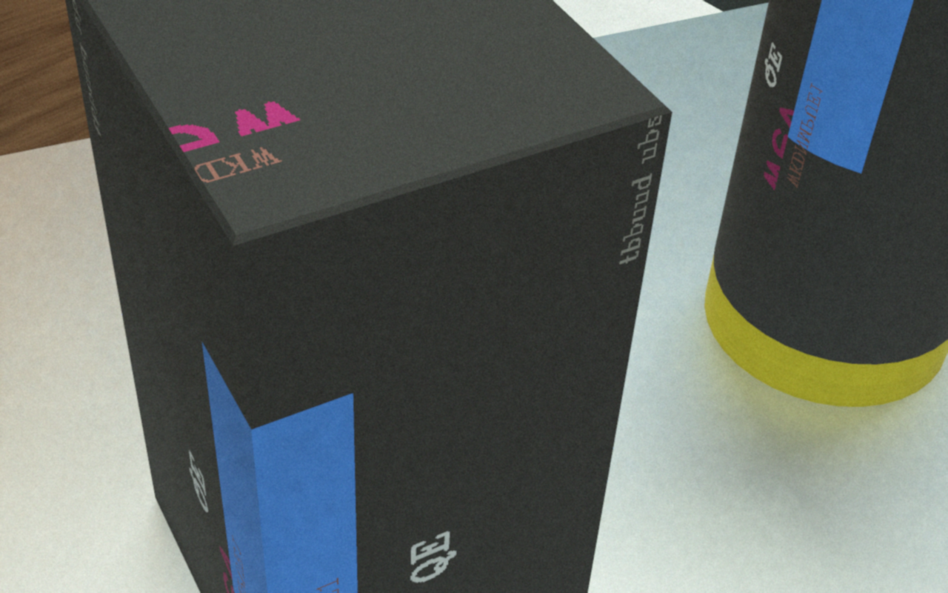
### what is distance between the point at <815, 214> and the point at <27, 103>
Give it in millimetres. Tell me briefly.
Estimated: 594 millimeters.

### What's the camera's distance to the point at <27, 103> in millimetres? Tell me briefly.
Roughly 787 millimeters from the viewpoint.

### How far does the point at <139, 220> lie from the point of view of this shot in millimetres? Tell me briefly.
About 219 millimeters.

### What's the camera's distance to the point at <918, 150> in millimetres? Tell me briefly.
Looks like 281 millimeters.

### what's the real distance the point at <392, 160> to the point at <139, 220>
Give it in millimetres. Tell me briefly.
That's roughly 57 millimeters.

